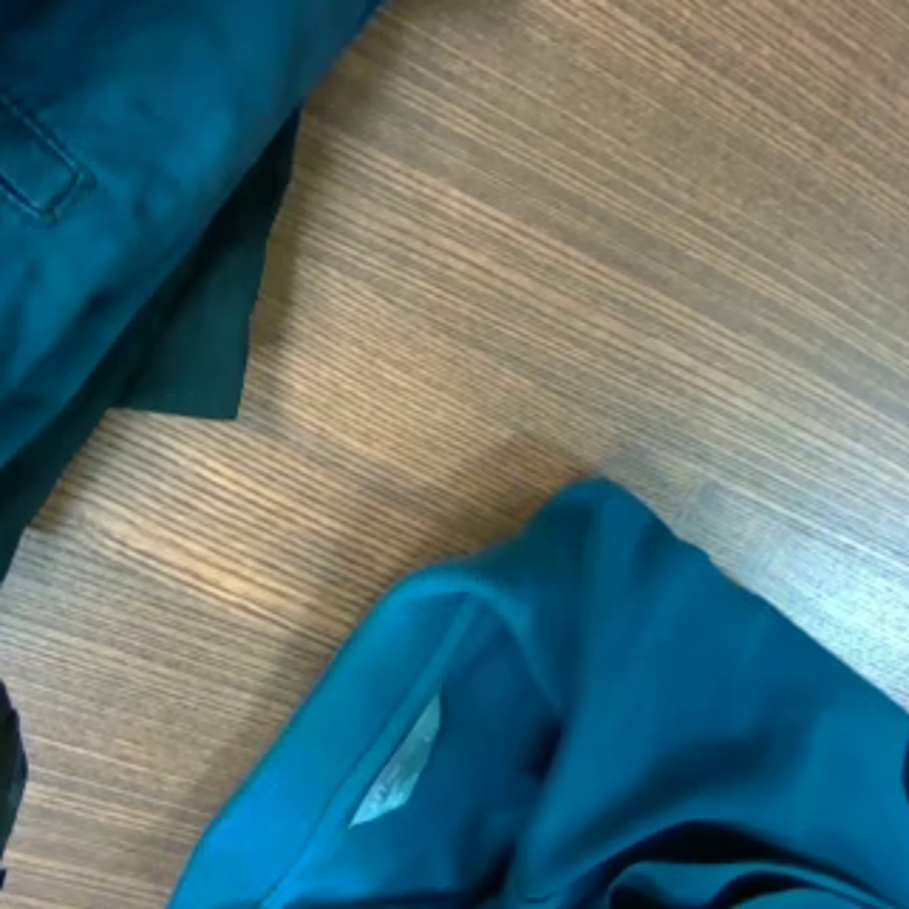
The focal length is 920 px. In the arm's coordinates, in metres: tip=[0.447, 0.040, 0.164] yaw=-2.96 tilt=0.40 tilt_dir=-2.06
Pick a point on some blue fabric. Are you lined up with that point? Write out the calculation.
Blue fabric: at (661, 768)
Spot straight below the gripper: (313, 429)
Error right in the picture ≈ 0.091 m
Error up in the picture ≈ -0.092 m
Picture right, in the arm's axes = (cos(yaw), sin(yaw)) = (cos(-2.96), sin(-2.96)) = (-0.984, -0.181)
Picture up, in the arm's axes = (-sin(yaw), cos(yaw)) = (0.181, -0.984)
Move = error right × picture right + error up × picture up = 0.091 × (-0.984, -0.181) + (-0.092) × (0.181, -0.984) = (-0.106, 0.074) m
New position = tip + move = (0.447, 0.040) + (-0.106, 0.074) = (0.341, 0.114) m
Length of the move = √((-0.106)² + 0.074²) = 0.129 m
Lined up (within 0.02 m)? 0.129 ≥ 0.02, so no
